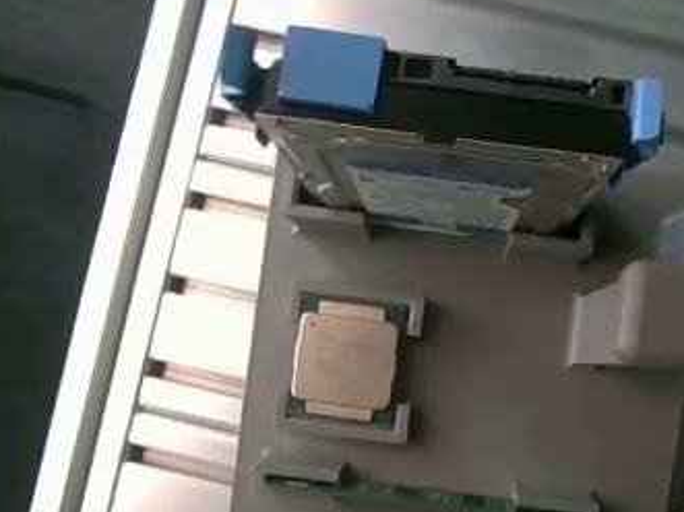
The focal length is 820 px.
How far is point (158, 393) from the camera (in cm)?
37.5
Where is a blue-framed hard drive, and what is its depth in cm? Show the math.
Location: (410, 139)
Opposite edges: (242, 108), (630, 168)
Span in pixels = √((630 − 242)² + (168 − 108)²) = 393 px
True span ≈ 10.9 cm
Distance from the camera = focal length × true span / span in pixels = 820 × 10.9 / 393 = 22.7 cm
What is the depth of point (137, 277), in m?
0.38
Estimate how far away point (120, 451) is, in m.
0.37
